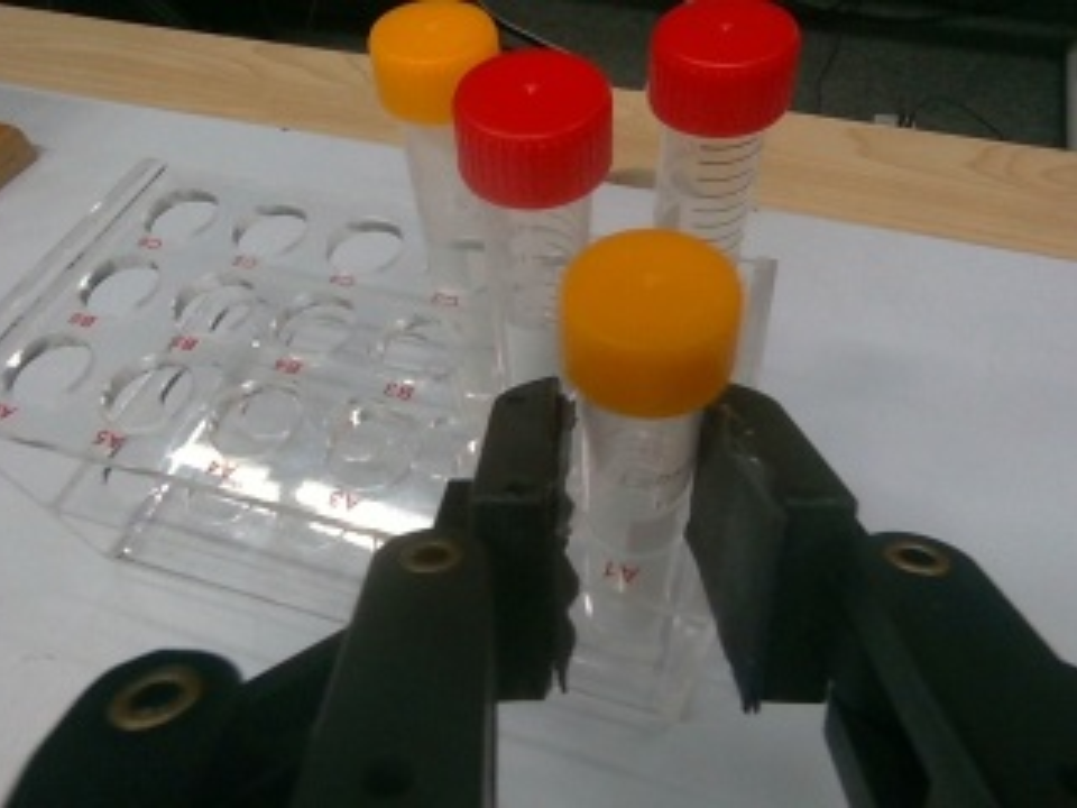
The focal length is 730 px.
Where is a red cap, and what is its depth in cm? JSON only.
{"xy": [536, 95], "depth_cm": 9.2}
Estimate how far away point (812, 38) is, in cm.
150.6
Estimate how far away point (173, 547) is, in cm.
19.8
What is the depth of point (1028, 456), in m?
0.20
